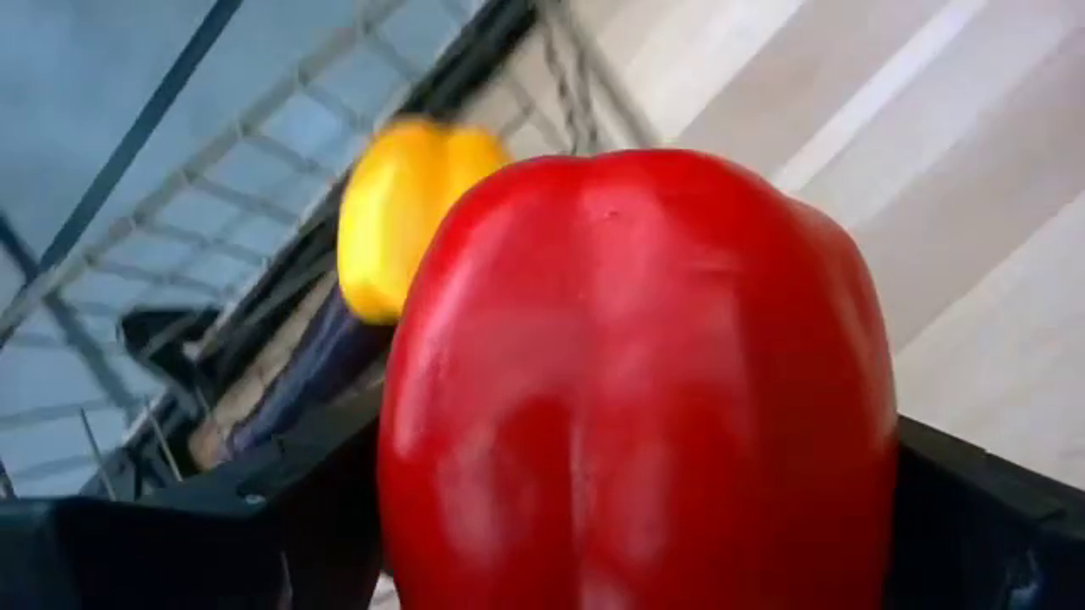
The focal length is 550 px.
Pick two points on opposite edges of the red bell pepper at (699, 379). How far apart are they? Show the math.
Physical size ≈ 6.8 cm
Edge pixels: (387, 379), (892, 379)
Apparent size = 892 − 387 = 505 px
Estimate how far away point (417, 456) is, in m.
0.069
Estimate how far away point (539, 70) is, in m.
0.294
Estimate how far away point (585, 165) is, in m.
0.076
